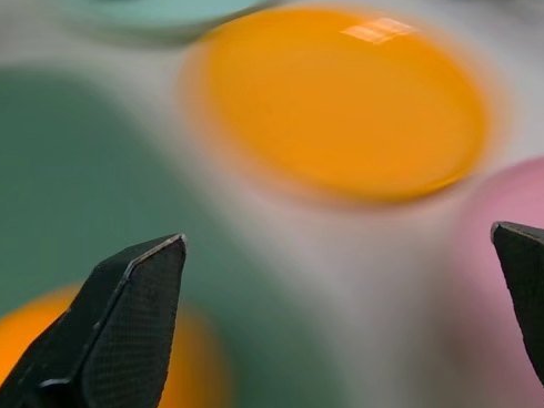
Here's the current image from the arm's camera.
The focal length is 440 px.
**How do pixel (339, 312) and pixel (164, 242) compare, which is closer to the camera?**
Pixel (164, 242)

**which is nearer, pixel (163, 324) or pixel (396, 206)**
Pixel (163, 324)

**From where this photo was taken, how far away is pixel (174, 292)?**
3.7 inches

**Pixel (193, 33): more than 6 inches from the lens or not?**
Yes

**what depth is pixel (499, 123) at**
11.6 inches

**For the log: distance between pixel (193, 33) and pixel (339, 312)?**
9.2 inches

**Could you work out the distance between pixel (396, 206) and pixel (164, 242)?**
6.8 inches

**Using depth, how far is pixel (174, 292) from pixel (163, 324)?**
0.3 inches

